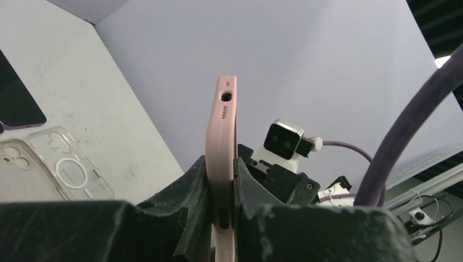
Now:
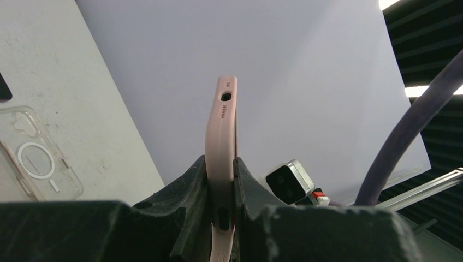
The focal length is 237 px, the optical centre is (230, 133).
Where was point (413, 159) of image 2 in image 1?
[454, 134]
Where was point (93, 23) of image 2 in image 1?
[111, 44]
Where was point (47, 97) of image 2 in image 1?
[76, 117]
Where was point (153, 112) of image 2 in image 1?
[174, 118]
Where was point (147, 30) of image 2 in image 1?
[159, 43]
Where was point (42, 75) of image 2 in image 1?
[70, 98]
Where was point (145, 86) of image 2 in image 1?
[164, 95]
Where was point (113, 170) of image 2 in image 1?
[141, 176]
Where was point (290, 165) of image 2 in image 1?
moved
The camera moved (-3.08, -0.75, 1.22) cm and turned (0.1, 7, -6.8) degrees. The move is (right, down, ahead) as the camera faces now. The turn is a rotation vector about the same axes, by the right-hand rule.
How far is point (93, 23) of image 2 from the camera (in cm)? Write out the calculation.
Same point in image 1: (111, 44)
Lens distortion: small
Corrected for the turn = (111, 44) rotated by (-0.1, -7, 6.8) degrees = (85, 22)
Disparity in x = 85 - 93 = -8 px, too small to triangulate
Depth by eye: about 74.0 cm
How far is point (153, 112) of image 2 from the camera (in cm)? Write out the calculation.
Same point in image 1: (174, 118)
Lens distortion: small
Corrected for the turn = (174, 118) rotated by (-0.1, -7, 6.8) degrees = (145, 109)
Disparity in x = 145 - 153 = -8 px, too small to triangulate
Depth by eye: about 77.1 cm
